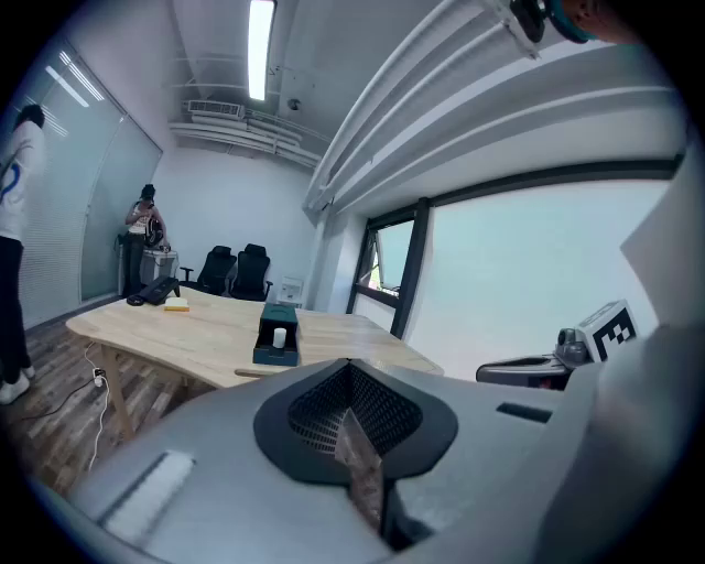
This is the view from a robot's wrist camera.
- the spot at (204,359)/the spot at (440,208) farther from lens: The spot at (440,208).
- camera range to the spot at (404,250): 5.6 ft.
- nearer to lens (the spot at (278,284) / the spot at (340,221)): The spot at (340,221).
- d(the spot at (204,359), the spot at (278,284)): 8.6 ft.
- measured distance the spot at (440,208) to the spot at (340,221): 4.7 ft.
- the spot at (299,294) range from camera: 9.4 ft.
